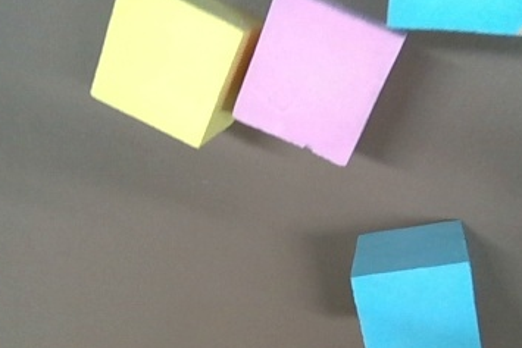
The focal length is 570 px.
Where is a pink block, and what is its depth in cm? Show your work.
Location: (318, 72)
Edges: (286, 142), (343, 9)
Size in pixels = √((343 - 286)² + (142 - 9)²) = 145 px
True size ≈ 6.4 cm
Depth = focal length · true size / size in pixels = 570 · 6.4 / 145 = 25.2 cm
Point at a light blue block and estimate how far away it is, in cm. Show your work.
Location: (418, 295)
Edges: (354, 304), (474, 289)
Size in pixels = √((474 - 354)² + (304 - 289)²) = 121 px
True size ≈ 6.2 cm
Depth = focal length · true size / size in pixels = 570 · 6.2 / 121 = 29.2 cm
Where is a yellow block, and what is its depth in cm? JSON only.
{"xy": [171, 58], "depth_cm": 26.2}
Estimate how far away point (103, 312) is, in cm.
40.4
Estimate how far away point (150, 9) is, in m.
0.255
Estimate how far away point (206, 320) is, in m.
0.393
